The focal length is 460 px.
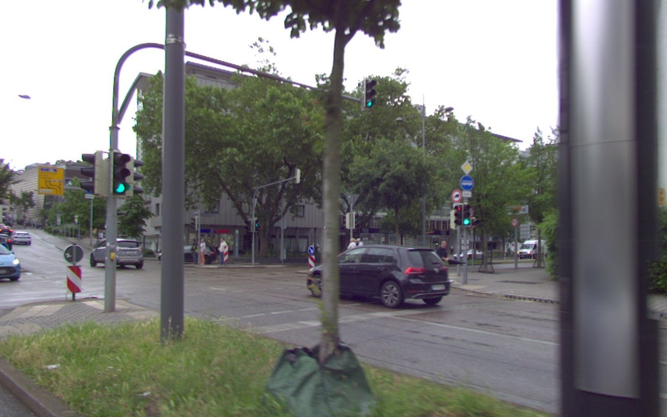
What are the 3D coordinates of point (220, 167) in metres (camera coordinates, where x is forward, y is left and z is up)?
(34.09, 8.23, 2.89)

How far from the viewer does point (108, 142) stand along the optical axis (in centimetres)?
924

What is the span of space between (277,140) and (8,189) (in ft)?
61.8

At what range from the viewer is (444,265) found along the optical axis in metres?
10.2

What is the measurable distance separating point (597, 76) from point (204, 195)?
1728 inches

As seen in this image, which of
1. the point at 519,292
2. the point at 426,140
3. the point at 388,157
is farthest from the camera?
the point at 426,140

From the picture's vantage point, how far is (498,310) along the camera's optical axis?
419 inches

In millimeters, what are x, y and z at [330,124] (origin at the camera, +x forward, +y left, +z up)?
(3605, 17, 628)

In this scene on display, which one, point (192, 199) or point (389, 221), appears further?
point (389, 221)

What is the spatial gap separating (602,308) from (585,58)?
11660 millimetres

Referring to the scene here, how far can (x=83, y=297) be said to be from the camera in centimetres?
1080

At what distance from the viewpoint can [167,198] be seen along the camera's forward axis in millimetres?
5906

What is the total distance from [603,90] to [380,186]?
24.8 metres

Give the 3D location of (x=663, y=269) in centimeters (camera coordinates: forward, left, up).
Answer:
(1334, -980, -177)

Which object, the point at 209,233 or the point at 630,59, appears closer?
the point at 630,59

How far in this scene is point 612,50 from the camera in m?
2.04

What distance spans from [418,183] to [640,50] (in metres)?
26.5

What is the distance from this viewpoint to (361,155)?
3560 centimetres

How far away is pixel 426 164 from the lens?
27318 mm

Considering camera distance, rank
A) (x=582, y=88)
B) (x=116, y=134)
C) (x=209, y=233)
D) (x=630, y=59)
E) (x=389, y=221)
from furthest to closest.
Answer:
(x=389, y=221) → (x=209, y=233) → (x=116, y=134) → (x=582, y=88) → (x=630, y=59)

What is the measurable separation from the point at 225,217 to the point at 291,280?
3847 centimetres

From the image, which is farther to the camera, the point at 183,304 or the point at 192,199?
the point at 192,199

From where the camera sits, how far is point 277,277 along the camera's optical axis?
794 inches
